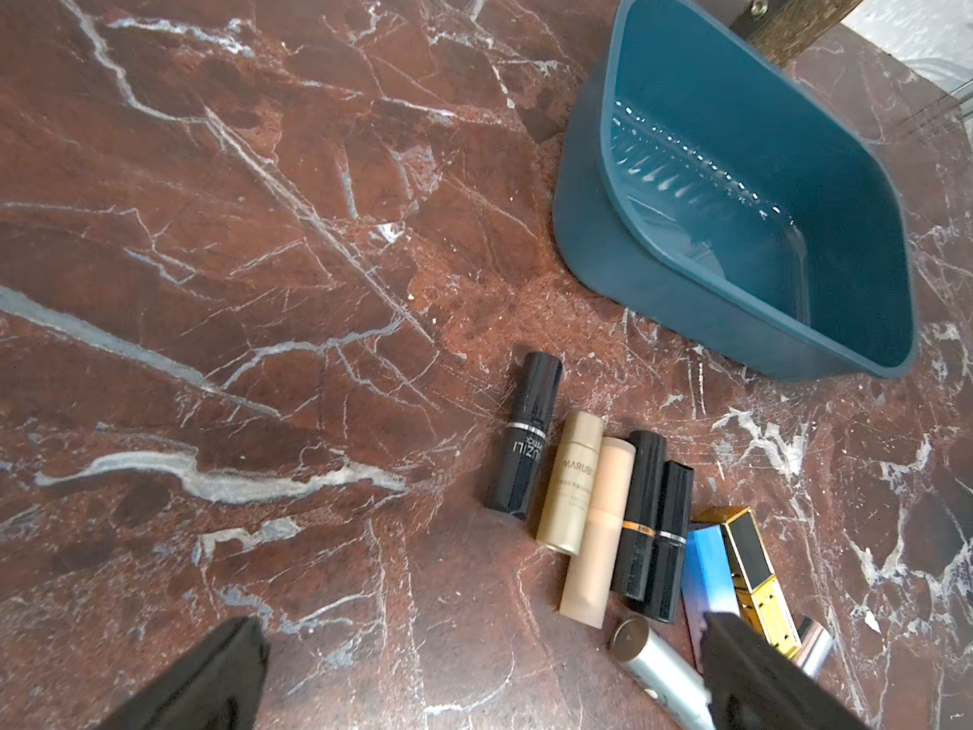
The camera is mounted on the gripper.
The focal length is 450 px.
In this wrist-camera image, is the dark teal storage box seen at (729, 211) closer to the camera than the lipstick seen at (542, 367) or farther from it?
Farther

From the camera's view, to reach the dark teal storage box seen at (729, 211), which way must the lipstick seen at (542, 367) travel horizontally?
Right

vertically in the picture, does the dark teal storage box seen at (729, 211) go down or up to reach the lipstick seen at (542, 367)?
Down

